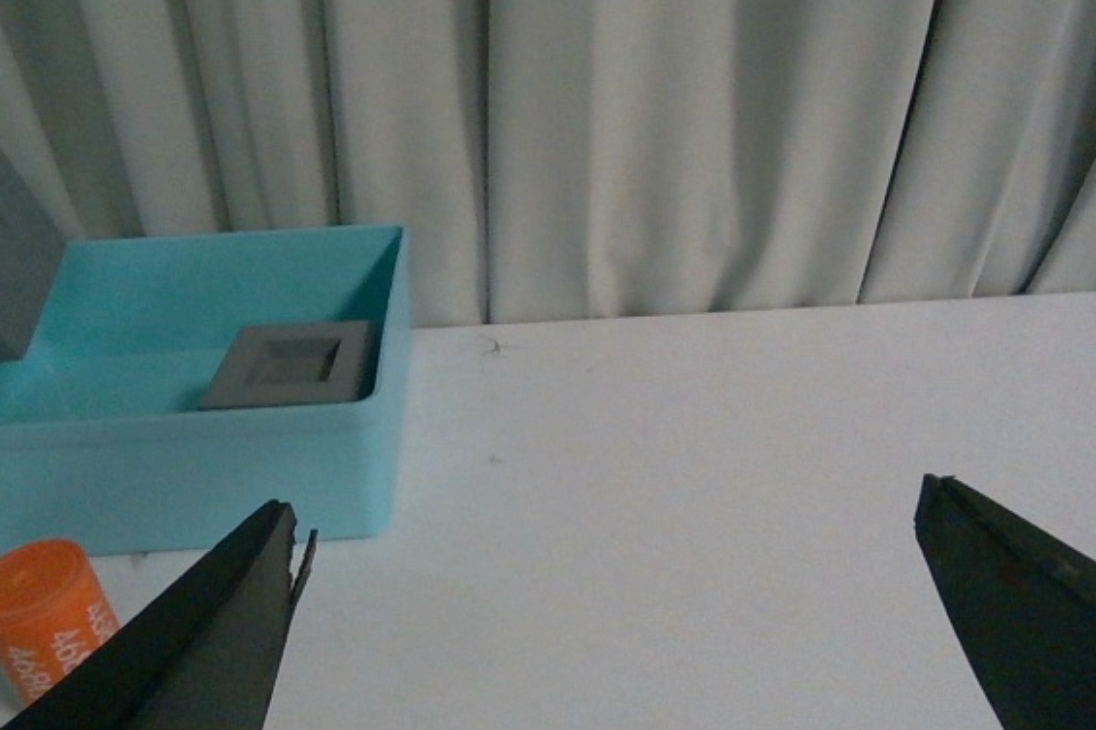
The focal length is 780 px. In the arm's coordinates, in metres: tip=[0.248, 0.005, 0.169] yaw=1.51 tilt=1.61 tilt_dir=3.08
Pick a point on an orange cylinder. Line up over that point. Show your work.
Orange cylinder: pixel (35, 604)
Going straight down, the gripper lands: below the picture
Error right in the picture ≈ -0.210 m
Error up in the picture ≈ 0.148 m
Picture right, in the arm's axes = (cos(yaw), sin(yaw)) = (cos(1.51), sin(1.51)) = (0.061, 0.998)
Picture up, in the arm's axes = (-sin(yaw), cos(yaw)) = (-0.998, 0.061)
Move = error right · picture right + error up · picture up = -0.210 · (0.061, 0.998) + 0.148 · (-0.998, 0.061) = (-0.161, -0.201) m
New position = tip + move = (0.248, 0.005) + (-0.161, -0.201) = (0.087, -0.196) m
Distance to move = √((-0.161)² + (-0.201)²) = 0.258 m
Lined up before the move (within 0.02 m)? 0.258 ≥ 0.02, so no
